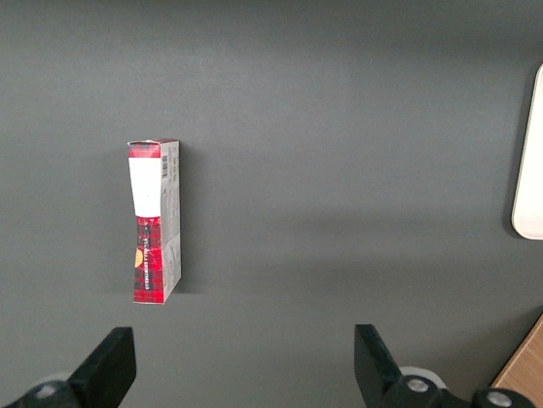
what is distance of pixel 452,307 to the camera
57.3 centimetres, roughly.

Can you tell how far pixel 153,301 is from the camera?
Roughly 47.1 centimetres.

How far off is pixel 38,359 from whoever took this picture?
Maybe 58.3 centimetres.

